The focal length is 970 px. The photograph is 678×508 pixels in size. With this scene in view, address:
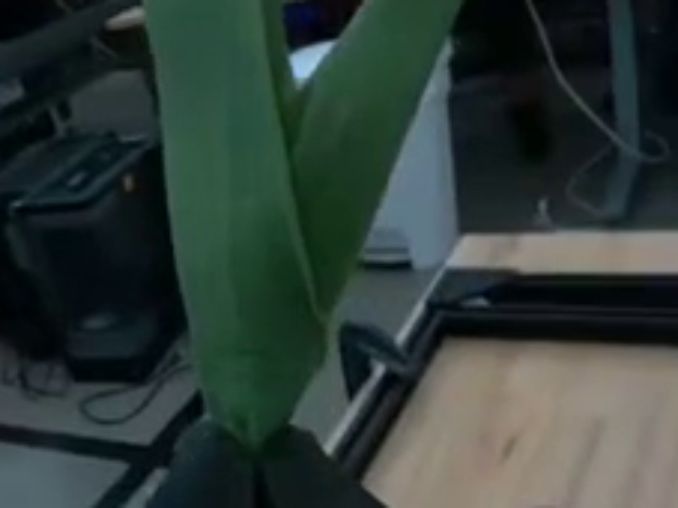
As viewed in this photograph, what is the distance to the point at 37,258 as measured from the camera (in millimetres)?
2420

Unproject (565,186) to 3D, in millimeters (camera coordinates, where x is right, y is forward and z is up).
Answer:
(639, 2967, 189)

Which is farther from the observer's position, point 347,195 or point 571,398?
point 571,398

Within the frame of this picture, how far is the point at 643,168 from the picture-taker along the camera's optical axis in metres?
3.010

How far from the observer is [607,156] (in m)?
3.099

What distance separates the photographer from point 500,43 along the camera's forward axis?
3.097m

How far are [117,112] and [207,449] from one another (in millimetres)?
3671

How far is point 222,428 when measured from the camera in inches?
3.99

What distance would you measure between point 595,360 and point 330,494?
668 mm

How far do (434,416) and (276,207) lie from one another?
61.4 cm

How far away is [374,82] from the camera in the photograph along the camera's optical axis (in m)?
0.109

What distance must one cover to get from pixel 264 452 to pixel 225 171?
0.029 meters

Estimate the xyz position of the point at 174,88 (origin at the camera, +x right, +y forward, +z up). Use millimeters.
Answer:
(-18, 103, 18)

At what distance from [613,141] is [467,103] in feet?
1.642

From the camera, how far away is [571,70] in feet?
10.561

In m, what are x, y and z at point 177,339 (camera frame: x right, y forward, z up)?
(-0.444, 2.596, -0.232)

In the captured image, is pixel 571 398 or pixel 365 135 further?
pixel 571 398

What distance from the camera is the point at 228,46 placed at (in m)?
0.101

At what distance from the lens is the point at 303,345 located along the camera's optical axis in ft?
0.341
